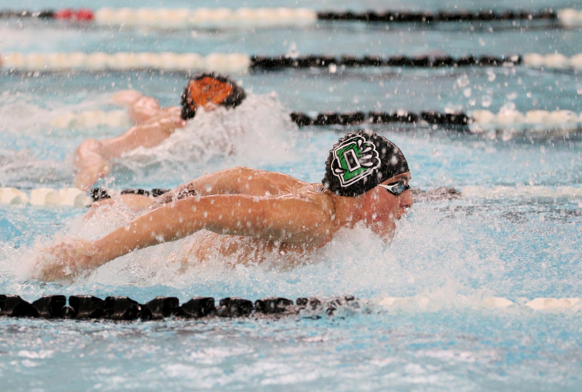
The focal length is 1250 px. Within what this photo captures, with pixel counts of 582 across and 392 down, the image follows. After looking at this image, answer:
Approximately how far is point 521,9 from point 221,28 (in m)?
3.17

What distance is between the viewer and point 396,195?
4500 millimetres

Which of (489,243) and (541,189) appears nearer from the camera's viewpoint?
(489,243)

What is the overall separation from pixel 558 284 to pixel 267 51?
8.52m

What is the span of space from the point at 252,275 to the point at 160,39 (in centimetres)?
894

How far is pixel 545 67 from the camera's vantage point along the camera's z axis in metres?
12.3

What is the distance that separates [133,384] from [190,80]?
6057 millimetres

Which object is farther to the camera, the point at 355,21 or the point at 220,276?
the point at 355,21

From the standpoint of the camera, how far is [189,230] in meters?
3.94

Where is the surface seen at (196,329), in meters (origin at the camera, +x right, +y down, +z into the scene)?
(-0.29, 0.41, 3.81)

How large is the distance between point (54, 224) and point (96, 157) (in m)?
1.70

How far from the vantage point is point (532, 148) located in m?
10.1

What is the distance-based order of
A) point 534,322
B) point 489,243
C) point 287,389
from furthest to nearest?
point 489,243 → point 534,322 → point 287,389

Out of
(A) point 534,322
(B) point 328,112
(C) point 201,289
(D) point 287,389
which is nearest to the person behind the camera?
(D) point 287,389

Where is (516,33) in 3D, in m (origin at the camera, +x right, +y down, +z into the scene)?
(2.32, -1.67, 12.85)

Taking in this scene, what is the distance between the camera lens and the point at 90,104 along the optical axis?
11859 mm

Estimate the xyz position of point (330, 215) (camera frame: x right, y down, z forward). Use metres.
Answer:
(0.14, 0.07, 4.34)

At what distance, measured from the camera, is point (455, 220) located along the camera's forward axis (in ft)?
21.1

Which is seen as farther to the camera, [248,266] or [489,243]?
[489,243]

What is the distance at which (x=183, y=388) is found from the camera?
119 inches

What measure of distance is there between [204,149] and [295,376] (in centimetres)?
573

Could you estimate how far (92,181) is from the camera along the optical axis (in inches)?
316

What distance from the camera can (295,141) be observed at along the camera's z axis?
32.6 feet
